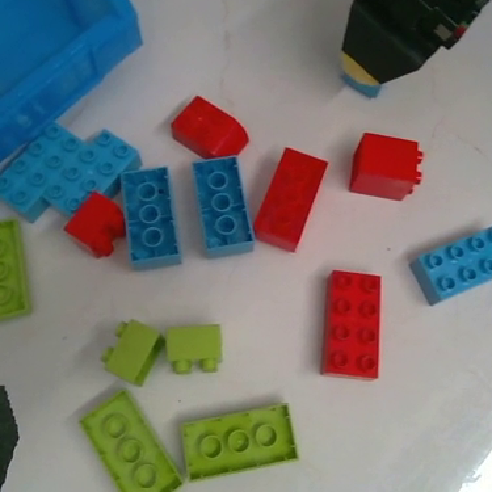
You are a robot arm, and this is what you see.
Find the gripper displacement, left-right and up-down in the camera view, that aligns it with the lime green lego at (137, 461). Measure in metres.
0.066 left; 0.174 down

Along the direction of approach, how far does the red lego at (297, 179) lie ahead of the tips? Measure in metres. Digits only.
0.255

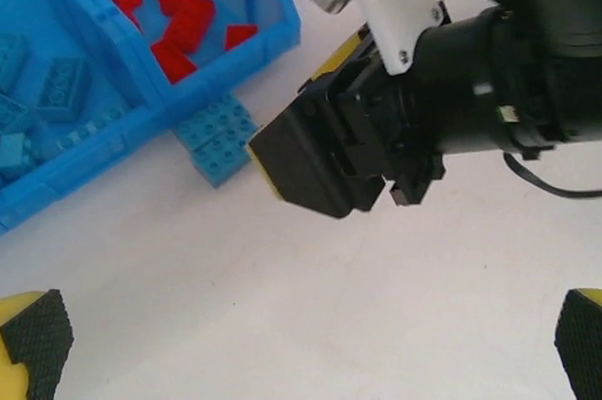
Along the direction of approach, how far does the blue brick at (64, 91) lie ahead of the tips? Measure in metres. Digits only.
0.364

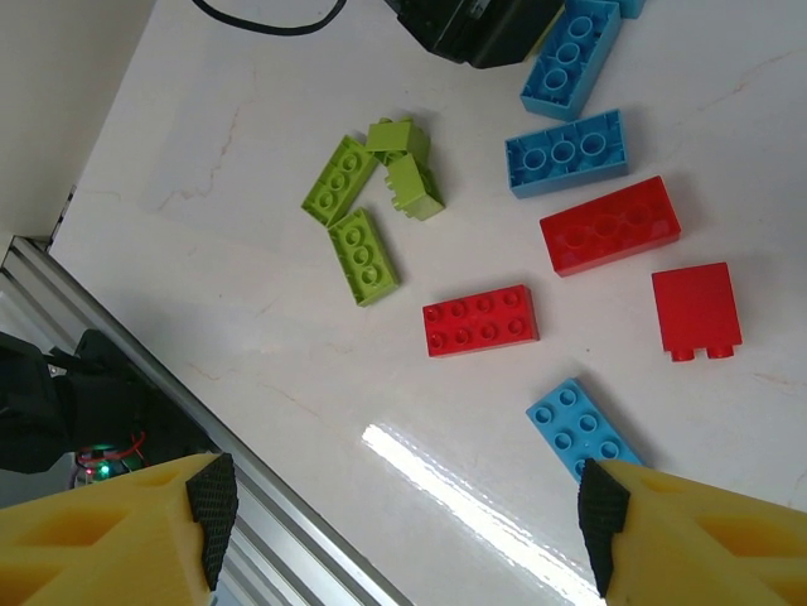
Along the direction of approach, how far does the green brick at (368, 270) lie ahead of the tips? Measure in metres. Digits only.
0.246

